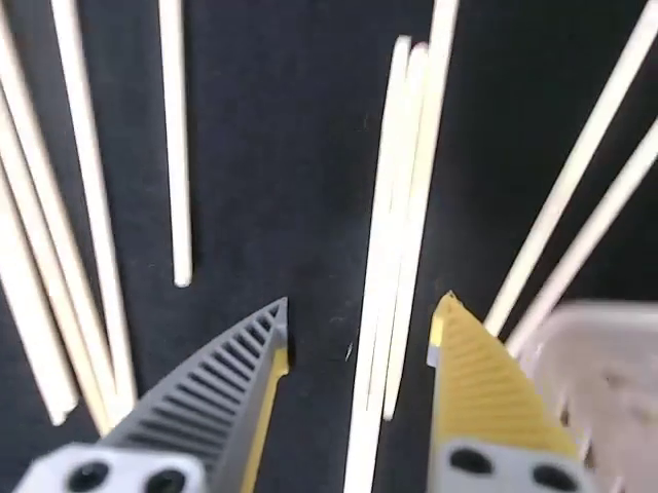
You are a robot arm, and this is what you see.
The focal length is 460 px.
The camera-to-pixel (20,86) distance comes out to 0.139 meters.
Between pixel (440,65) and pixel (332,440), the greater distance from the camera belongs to pixel (332,440).
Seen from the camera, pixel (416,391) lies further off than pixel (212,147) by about 0.035 meters.
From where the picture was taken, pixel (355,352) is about 0.174 meters away.
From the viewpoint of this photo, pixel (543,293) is 0.162 meters away.
